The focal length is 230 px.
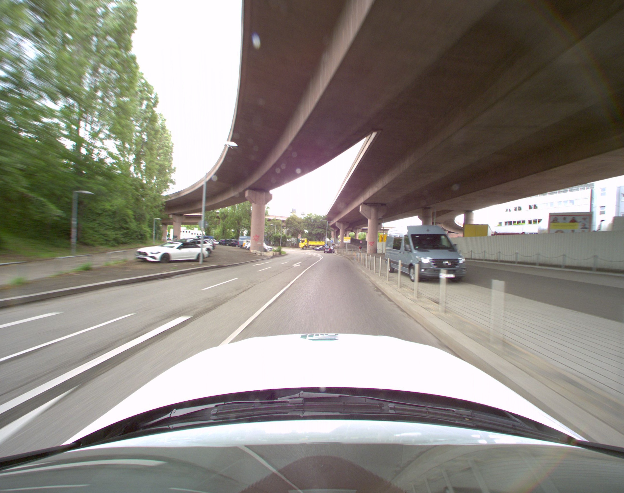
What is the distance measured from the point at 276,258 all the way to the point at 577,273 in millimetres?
25136

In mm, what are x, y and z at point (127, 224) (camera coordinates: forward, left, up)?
(27002, 21816, 2292)

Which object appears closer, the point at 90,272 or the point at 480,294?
the point at 480,294

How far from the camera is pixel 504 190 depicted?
32.4m

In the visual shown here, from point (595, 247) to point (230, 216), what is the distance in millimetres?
74681

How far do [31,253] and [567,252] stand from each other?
3575 centimetres

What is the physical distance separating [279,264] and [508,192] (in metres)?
34.4

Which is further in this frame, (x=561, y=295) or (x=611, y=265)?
(x=611, y=265)

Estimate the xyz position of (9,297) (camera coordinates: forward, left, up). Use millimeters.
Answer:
(5819, 7644, -1281)

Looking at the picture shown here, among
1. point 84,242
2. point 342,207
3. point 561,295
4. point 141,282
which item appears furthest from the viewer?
point 342,207

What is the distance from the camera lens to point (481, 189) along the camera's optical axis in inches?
1285

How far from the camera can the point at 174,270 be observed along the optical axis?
1219cm

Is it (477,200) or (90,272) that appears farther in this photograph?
(477,200)

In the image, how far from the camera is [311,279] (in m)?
10.8

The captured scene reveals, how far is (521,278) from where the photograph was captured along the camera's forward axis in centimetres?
1077

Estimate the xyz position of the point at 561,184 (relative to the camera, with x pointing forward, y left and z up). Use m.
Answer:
(27.72, -29.11, 7.14)

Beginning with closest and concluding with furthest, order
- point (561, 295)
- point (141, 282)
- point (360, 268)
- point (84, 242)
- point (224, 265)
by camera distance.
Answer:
point (561, 295)
point (141, 282)
point (360, 268)
point (224, 265)
point (84, 242)

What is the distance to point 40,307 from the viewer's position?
548cm

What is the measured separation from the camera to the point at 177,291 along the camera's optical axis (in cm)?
760

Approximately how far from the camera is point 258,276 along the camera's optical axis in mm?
11716

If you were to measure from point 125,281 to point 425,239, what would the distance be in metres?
14.0

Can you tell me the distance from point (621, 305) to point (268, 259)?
915 inches

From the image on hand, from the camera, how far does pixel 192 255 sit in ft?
55.5
